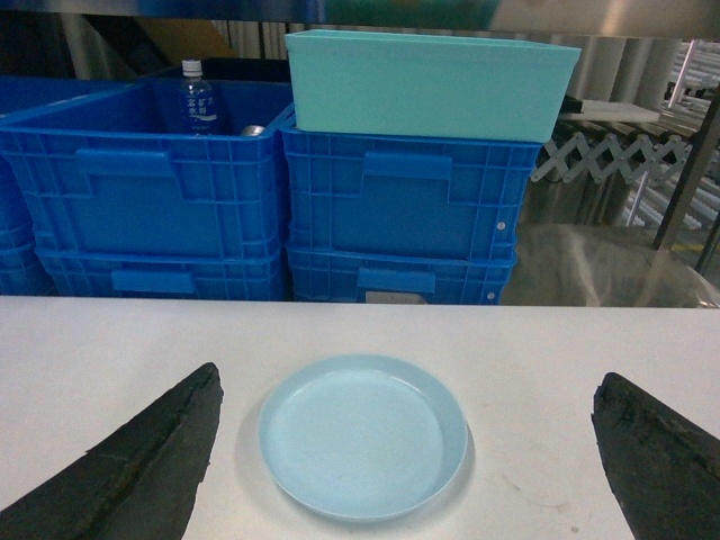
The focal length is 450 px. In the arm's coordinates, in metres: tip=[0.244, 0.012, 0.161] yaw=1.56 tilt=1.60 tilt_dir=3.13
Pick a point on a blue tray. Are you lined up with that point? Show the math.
Blue tray: at (362, 437)
Going straight down, the gripper lands: below the image
Offset right in the image ~ -0.009 m
Offset up in the image ~ 0.209 m
Image right, in the arm's axes = (cos(yaw), sin(yaw)) = (cos(1.56), sin(1.56)) = (0.011, 1.000)
Image up, in the arm's axes = (-sin(yaw), cos(yaw)) = (-1.000, 0.011)
Move = offset right * image right + offset up * image up = -0.009 * (0.011, 1.000) + 0.209 * (-1.000, 0.011) = (-0.209, -0.007) m
Goal = tip + move = (0.244, 0.012) + (-0.209, -0.007) = (0.035, 0.005) m
Distance to move = sqrt((-0.209)**2 + (-0.007)**2) = 0.209 m
Lined up (within 0.02 m)? 0.209 >= 0.02, so no
